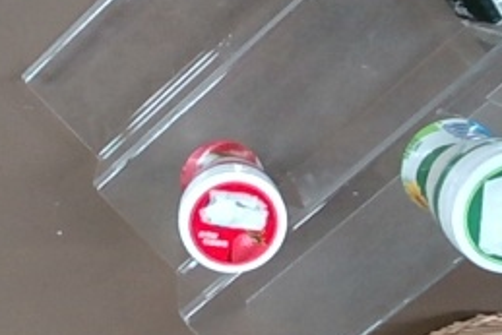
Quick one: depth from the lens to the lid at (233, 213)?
375 millimeters

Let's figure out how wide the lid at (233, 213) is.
54 millimeters

